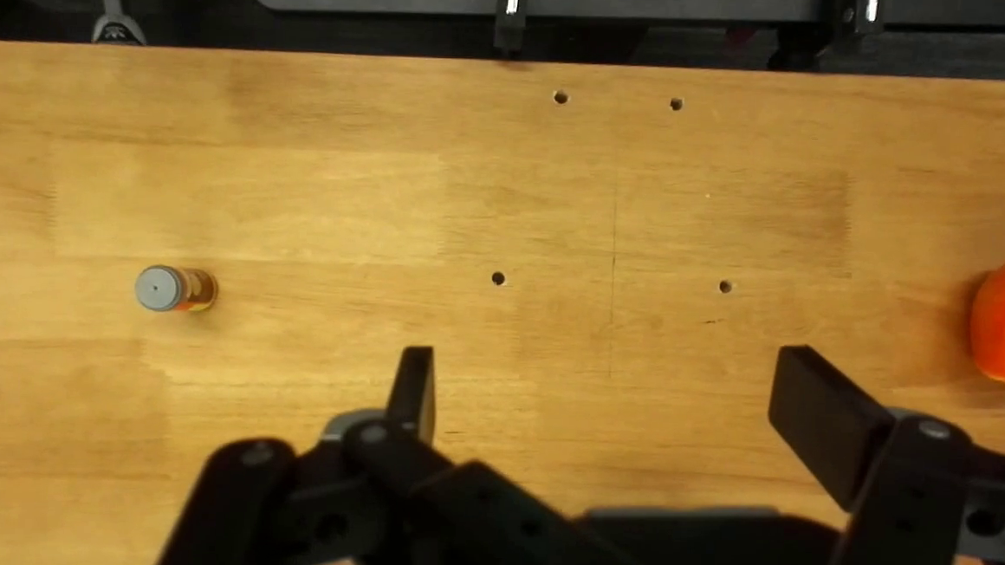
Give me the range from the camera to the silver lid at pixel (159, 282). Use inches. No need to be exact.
It's about 15 in away.
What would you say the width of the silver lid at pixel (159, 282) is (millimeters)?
Around 28 mm, I'd say.
